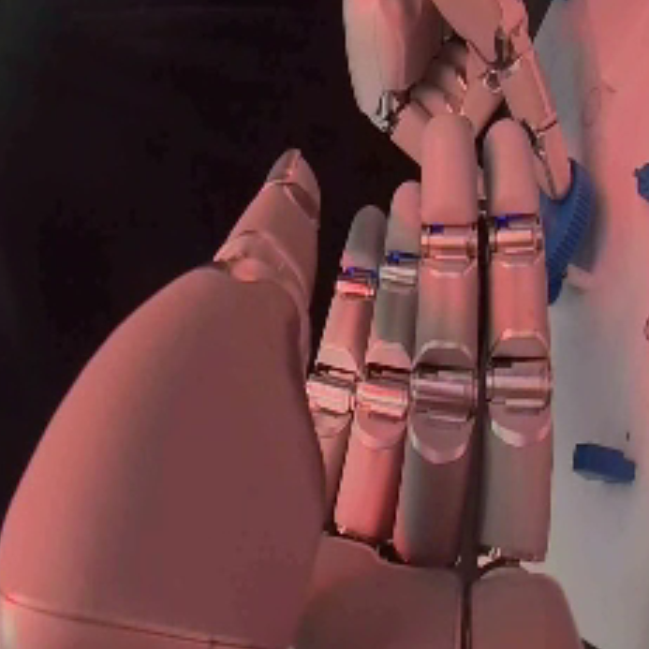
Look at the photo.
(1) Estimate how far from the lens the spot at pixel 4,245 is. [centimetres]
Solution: Estimated at 59.5 cm.
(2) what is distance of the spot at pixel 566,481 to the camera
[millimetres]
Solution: Around 182 mm.
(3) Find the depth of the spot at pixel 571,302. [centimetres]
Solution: Depth: 21.5 cm.
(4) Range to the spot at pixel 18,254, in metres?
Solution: It's 0.589 m away.
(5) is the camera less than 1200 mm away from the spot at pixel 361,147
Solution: Yes
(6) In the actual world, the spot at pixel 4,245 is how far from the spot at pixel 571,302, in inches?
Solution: Roughly 35.7 in in a straight line.
